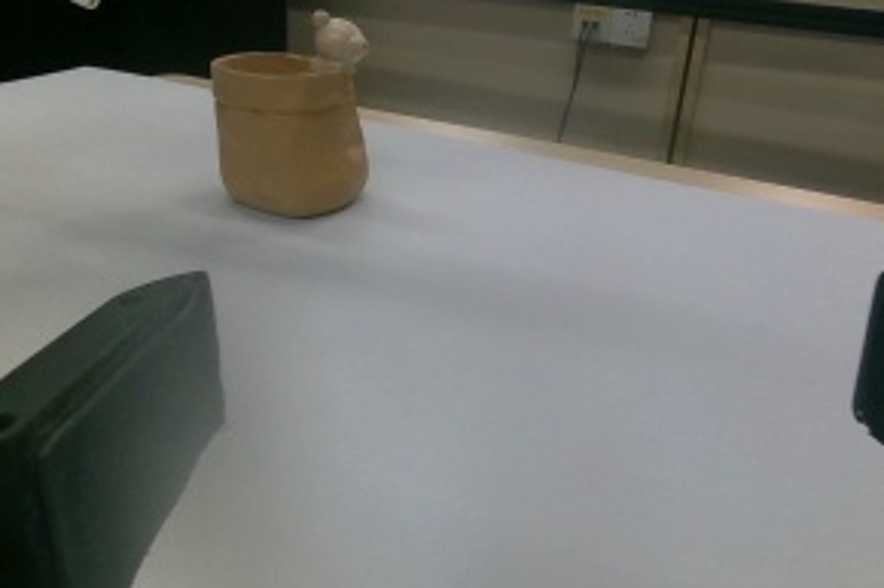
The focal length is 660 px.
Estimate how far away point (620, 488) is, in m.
0.204
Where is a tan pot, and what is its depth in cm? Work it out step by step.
Pixel: (291, 147)
Edge pixels: (220, 139), (357, 127)
Size in the image = sqrt((357 - 220)**2 + (139 - 127)**2) = 138 px
Actual size ~ 7.5 cm
Depth = focal length * actual size / size in the image = 660 * 7.5 / 138 = 35.9 cm
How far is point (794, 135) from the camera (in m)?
1.398
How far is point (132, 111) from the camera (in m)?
0.532
